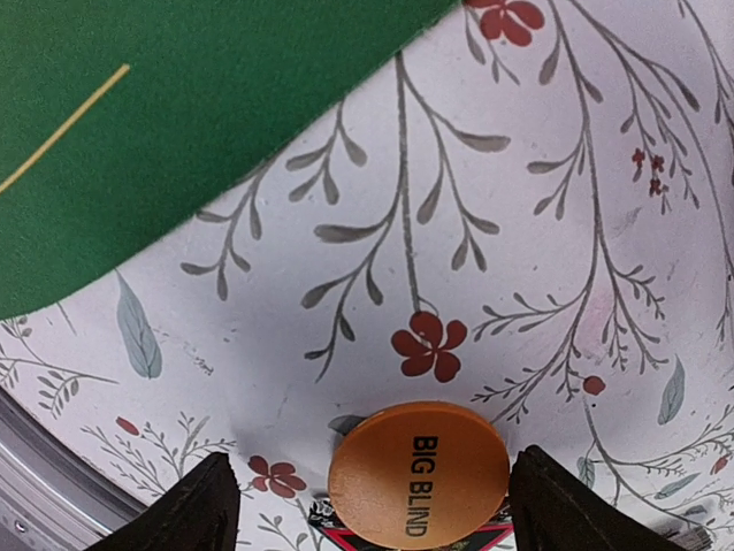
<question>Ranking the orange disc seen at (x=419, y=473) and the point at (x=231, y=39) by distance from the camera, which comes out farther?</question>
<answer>The orange disc seen at (x=419, y=473) is the more distant one.</answer>
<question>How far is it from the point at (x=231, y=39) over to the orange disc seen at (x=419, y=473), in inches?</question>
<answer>Roughly 4 in in a straight line.</answer>
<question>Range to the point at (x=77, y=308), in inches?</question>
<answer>The camera is 3 in from the point at (x=77, y=308).</answer>
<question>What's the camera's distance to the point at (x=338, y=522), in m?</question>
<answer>Roughly 0.10 m from the viewpoint.</answer>
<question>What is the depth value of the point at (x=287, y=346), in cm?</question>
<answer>Looks like 9 cm.</answer>
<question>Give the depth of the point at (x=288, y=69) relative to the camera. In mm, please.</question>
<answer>I'd say 65 mm.</answer>
